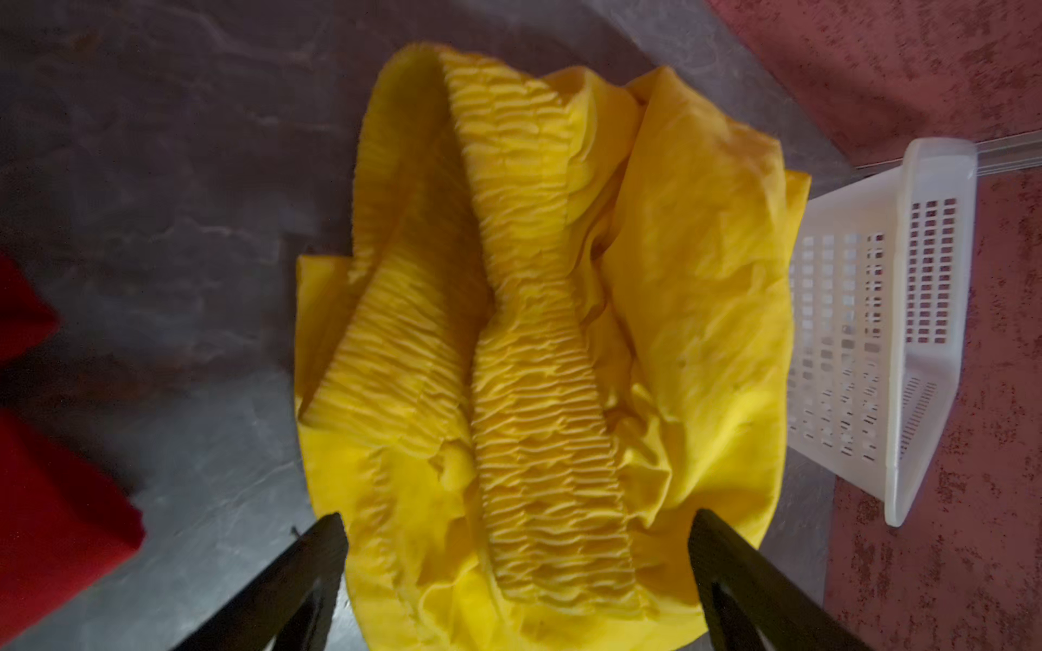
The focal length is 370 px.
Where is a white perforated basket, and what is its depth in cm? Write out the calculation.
Position in the image: (884, 242)
Endpoints: (862, 489), (888, 171)
Apparent span = sqrt((888 - 862)**2 + (489 - 171)**2) = 319 px
True span ~ 22.3 cm
Depth = focal length * true span / apparent span = 370 * 22.3 / 319 = 25.9 cm
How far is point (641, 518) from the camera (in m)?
0.121
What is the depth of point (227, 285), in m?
0.120
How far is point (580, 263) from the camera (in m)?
0.139
